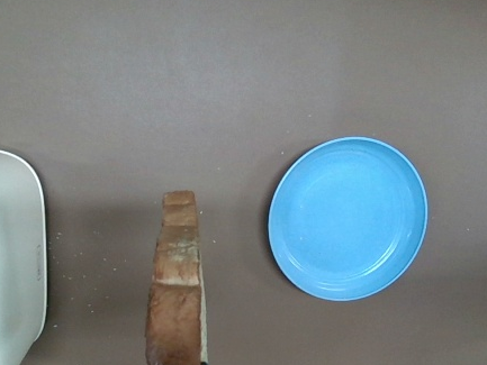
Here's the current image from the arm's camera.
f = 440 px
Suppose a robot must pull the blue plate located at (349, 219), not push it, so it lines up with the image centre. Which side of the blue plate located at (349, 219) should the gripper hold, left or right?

Left.

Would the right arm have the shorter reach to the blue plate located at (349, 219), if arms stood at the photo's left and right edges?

Yes.

